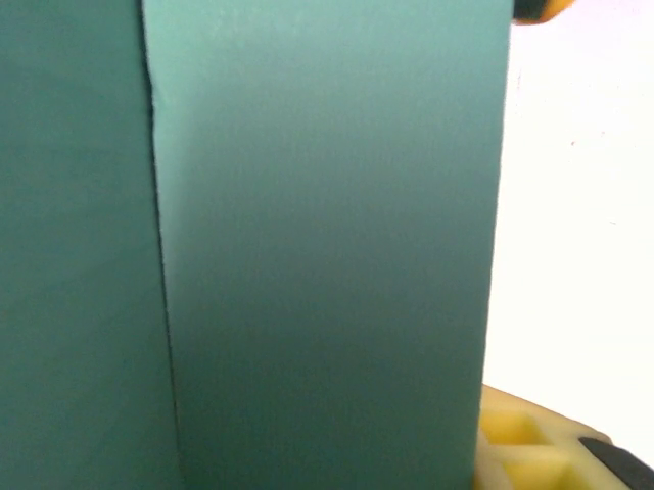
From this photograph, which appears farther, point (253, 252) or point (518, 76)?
point (518, 76)

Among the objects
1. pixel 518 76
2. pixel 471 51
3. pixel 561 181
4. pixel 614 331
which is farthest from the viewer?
pixel 518 76

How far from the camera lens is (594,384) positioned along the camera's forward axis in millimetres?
185

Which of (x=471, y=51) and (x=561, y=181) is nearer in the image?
(x=471, y=51)

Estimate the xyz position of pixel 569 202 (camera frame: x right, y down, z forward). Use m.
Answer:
(0.127, -0.022, 0.205)

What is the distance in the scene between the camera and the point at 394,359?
0.164ft

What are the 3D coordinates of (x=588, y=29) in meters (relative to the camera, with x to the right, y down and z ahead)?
(0.145, -0.118, 0.217)

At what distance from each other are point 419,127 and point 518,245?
194mm

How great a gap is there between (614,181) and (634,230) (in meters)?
0.026

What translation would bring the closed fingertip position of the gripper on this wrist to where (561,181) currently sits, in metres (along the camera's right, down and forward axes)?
(0.124, -0.068, 0.117)

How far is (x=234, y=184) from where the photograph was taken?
4.7 cm

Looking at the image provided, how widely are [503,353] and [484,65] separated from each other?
19.7cm

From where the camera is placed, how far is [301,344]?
0.050m

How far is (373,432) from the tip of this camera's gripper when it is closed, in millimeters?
43

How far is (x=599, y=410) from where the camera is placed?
0.182 meters

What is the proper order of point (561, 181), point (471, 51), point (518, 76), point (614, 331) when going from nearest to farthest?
point (471, 51), point (614, 331), point (561, 181), point (518, 76)

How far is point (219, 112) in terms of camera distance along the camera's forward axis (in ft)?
0.148

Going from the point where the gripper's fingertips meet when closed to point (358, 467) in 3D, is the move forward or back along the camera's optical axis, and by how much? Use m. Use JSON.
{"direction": "back", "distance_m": 0.040}

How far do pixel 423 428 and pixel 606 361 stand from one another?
0.180 m

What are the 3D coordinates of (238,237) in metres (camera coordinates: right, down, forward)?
(-0.010, -0.001, 0.048)

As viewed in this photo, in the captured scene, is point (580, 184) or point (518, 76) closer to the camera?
point (580, 184)

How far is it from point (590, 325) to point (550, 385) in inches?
1.37

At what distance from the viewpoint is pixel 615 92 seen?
0.670 ft

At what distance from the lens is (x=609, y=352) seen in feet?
0.605

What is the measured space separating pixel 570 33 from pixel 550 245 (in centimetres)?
12.1

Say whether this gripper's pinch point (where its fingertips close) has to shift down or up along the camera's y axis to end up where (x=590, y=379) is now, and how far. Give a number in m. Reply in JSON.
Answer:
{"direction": "down", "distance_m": 0.028}

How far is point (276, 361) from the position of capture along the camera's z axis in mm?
50
